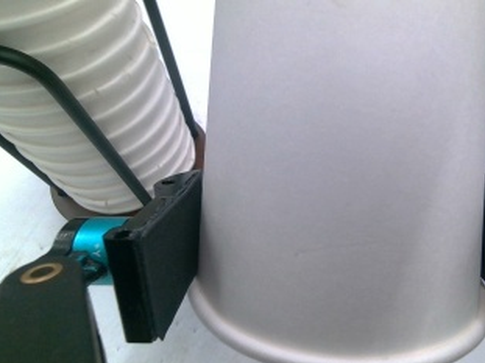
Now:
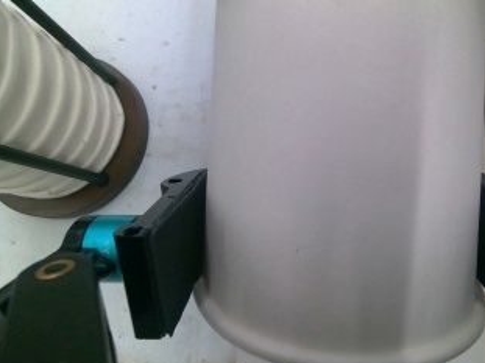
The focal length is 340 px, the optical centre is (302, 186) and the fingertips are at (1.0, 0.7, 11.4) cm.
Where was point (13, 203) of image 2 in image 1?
[65, 209]
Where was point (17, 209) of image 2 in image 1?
[66, 215]
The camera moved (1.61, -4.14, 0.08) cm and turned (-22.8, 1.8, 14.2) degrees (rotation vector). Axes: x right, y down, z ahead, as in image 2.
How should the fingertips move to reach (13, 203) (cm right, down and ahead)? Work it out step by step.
Same point in image 1: (65, 209)
Lens distortion: small
Without the rotation = (65, 209) rotated by (22.8, -1.8, -14.2) degrees = (41, 133)
Parallax in y = 133 − 203 = -70 px
Pixels from centre = 133 − 186 = -53 px
Depth = (focal length × move down − pixels from centre × move ahead) ÷ parallax = (340 × (-4.14) − (-53) × 0.08) ÷ (-70) = (-1407.6 − (-4.24)) ÷ (-70) = -1403.36 ÷ (-70) = 20.0 cm
Right of the camera ≈ -17.2 cm
Down from the camera ≈ 1.0 cm
From the fingertips = (right, down, depth) − fingertips = (-17.2, 1.0, 20.0) − (1.0, 0.7, 11.4) = (-18.2, 0.3, 8.6) cm
Would the fingertips close on that exact spot? no
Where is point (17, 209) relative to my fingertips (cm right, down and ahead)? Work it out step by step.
Same point in image 1: (66, 215)
Lens distortion: small
Without the rotation = (66, 215) rotated by (22.8, -1.8, -14.2) degrees = (45, 139)
Parallax in y = 139 − 209 = -70 px
Pixels from centre = 139 − 186 = -47 px
Depth = (focal length × move down − pixels from centre × move ahead) ÷ parallax = (340 × (-4.14) − (-47) × 0.08) ÷ (-70) = (-1407.6 − (-3.76)) ÷ (-70) = -1403.84 ÷ (-70) = 20.1 cm
Right of the camera ≈ -17.1 cm
Down from the camera ≈ 1.4 cm
From the fingertips = (right, down, depth) − fingertips = (-17.1, 1.4, 20.1) − (1.0, 0.7, 11.4) = (-18.1, 0.7, 8.7) cm
Would the fingertips close on that exact spot? no
